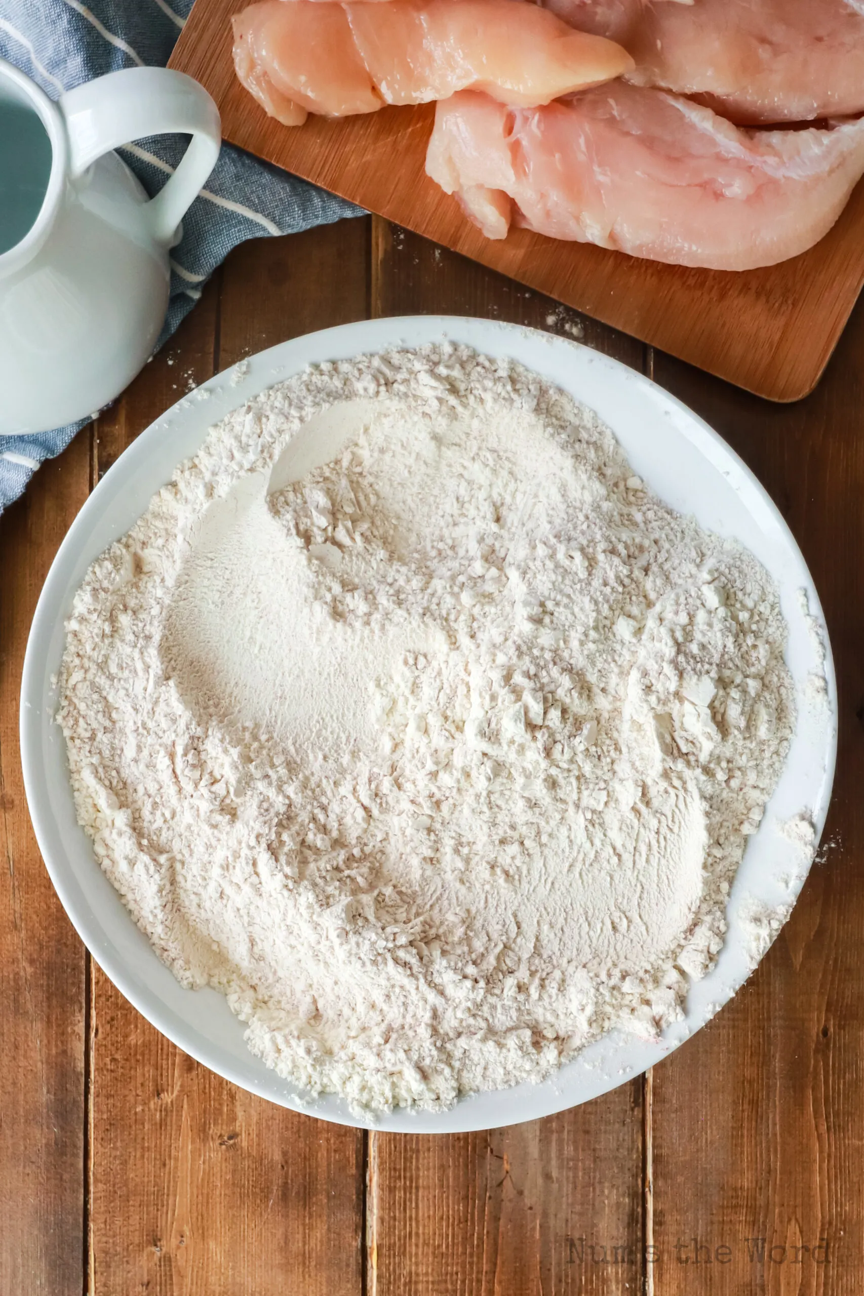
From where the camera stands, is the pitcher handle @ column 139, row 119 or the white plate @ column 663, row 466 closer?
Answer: The pitcher handle.
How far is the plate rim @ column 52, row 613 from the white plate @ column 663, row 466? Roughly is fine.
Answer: 21 cm.
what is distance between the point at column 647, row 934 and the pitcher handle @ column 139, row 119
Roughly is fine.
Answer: 29 cm.
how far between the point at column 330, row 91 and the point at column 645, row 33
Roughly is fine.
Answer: 11 cm.
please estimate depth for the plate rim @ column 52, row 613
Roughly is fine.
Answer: 44 cm.
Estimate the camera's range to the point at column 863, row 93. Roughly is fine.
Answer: 47 cm.
